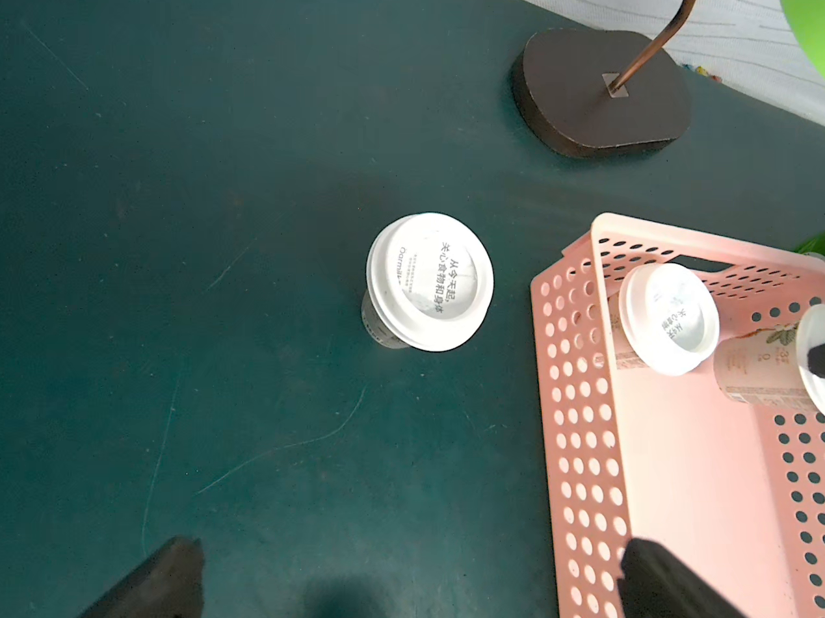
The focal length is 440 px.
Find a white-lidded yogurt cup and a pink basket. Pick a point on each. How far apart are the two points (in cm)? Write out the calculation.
White-lidded yogurt cup: pixel (427, 270), depth ≈ 24.4 cm
Pink basket: pixel (760, 489), depth ≈ 37.6 cm
Offset in the image plane ≈ 33.5 cm
Depth offset = 37.6 − 24.4 = 13.2 cm
Straight-line distance = √(offset in the image plane² + depth offset²) = √(33.5² + 13.2²) = 36.0 cm
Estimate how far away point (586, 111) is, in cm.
39.3
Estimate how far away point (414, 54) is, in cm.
36.8
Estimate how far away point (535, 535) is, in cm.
29.8
